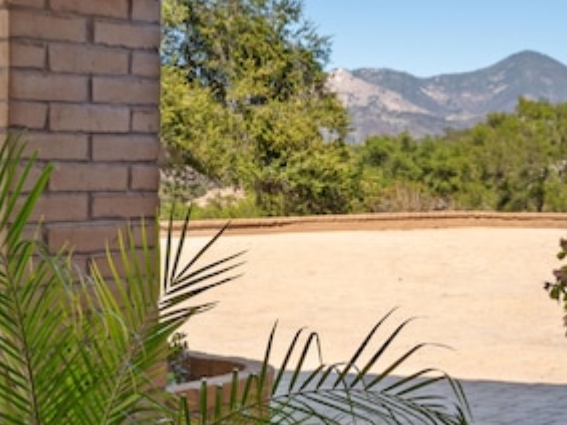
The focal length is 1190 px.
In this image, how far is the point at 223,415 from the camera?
2158mm

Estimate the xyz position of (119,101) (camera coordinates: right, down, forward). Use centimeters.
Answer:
(-59, -40, 421)

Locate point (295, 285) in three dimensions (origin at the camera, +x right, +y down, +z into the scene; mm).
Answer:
(124, 778, 12745)

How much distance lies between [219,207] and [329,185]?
9.13 ft

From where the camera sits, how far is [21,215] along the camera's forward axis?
1997mm

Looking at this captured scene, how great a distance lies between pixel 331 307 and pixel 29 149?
760 centimetres

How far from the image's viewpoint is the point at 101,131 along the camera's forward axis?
411 centimetres

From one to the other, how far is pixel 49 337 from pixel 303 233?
15.1 meters

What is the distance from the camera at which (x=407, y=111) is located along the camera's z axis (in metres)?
67.6

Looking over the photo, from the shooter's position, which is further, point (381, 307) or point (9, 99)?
point (381, 307)

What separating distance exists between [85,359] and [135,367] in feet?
0.30

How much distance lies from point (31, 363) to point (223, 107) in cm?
2152

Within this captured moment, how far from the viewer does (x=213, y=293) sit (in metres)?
12.5

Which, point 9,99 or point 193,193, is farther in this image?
point 193,193

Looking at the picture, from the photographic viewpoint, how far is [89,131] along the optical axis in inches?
160

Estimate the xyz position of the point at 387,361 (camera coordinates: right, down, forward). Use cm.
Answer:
(76, 109, 880)

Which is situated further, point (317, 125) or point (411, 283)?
point (317, 125)

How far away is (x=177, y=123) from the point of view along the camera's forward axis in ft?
73.6

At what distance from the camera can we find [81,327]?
2.16 m

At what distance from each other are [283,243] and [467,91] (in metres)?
58.6

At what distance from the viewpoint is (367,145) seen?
24059 millimetres

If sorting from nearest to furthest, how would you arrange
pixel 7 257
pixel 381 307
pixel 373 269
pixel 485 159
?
pixel 7 257 < pixel 381 307 < pixel 373 269 < pixel 485 159

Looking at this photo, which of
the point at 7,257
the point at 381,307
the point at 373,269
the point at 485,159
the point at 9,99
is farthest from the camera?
the point at 485,159
